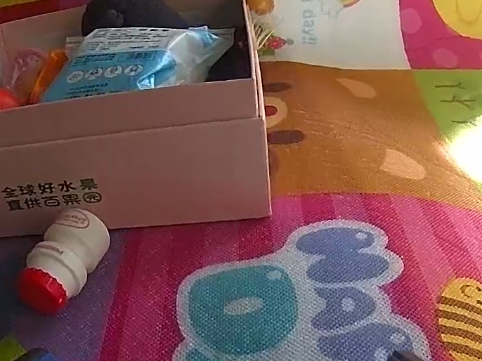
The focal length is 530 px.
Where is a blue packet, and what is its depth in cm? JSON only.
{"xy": [114, 61], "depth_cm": 24.2}
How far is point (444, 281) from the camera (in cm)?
19.7
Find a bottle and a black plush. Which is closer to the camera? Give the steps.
Bottle: at (71, 248), depth ≈ 20.7 cm
Black plush: at (130, 7), depth ≈ 30.7 cm
Depths: 20.7 < 30.7
Closer: bottle
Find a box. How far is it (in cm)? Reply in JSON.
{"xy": [180, 153], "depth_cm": 22.0}
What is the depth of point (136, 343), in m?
0.191
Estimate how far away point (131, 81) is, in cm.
22.9
